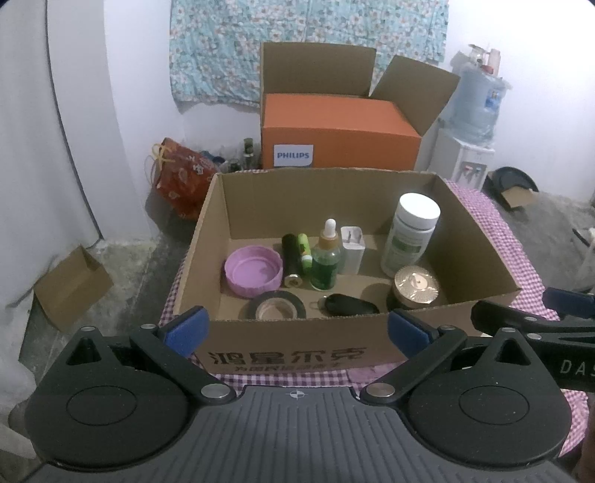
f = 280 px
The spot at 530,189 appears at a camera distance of 131.2cm.
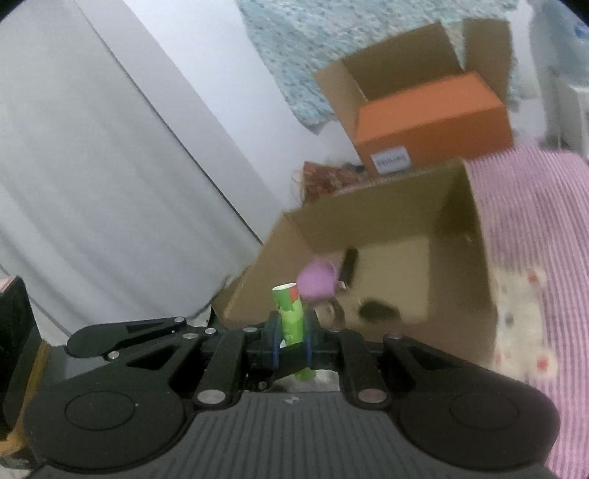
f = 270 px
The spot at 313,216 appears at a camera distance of 43.2cm.
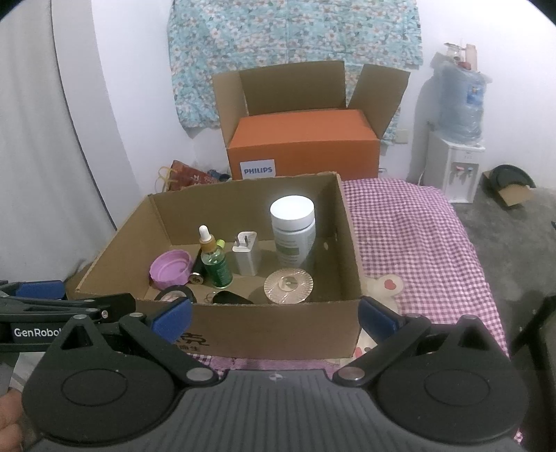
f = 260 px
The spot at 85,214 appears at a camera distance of 98.1cm.
